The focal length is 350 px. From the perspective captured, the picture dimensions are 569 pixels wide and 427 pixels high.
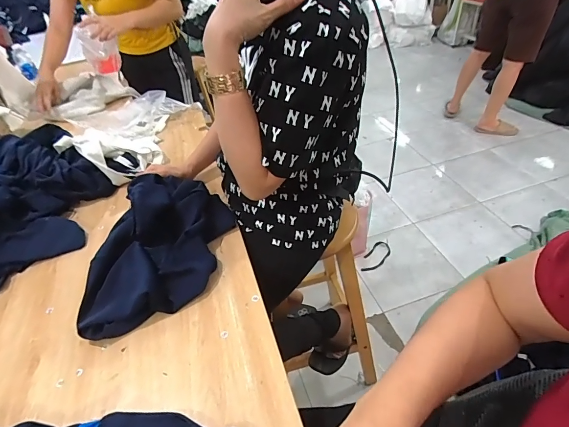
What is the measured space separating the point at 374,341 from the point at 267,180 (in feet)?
3.358

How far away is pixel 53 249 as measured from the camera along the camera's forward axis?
27.50 inches

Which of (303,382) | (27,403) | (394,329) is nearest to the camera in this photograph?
(27,403)

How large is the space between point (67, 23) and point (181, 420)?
5.405ft

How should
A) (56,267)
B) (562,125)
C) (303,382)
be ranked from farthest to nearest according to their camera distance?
(562,125), (303,382), (56,267)

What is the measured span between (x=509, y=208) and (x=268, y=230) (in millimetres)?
1574

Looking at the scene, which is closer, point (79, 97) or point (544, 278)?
point (544, 278)

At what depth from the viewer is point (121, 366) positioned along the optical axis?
50.7 centimetres

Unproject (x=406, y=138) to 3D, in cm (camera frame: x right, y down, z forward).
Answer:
(84.8, -51.6, 238.8)

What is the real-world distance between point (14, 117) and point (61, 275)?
2.837ft

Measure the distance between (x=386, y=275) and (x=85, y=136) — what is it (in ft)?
4.059

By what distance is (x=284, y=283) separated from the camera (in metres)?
0.698

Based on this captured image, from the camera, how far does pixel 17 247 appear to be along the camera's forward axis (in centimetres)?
68.7

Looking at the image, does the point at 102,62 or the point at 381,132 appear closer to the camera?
the point at 102,62

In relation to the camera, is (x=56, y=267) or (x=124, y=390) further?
(x=56, y=267)

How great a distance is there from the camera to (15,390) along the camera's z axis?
492 mm

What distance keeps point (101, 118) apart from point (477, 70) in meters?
2.333

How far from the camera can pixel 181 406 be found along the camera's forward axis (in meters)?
0.452

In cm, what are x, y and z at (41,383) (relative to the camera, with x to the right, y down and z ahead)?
(-34.8, 24.3, 49.9)

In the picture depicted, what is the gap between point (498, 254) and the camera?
59.63 inches

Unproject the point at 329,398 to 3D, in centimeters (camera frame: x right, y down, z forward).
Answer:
(15.4, 63.4, 118.6)

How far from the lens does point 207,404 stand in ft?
1.484

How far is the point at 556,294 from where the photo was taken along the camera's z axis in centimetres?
25.5
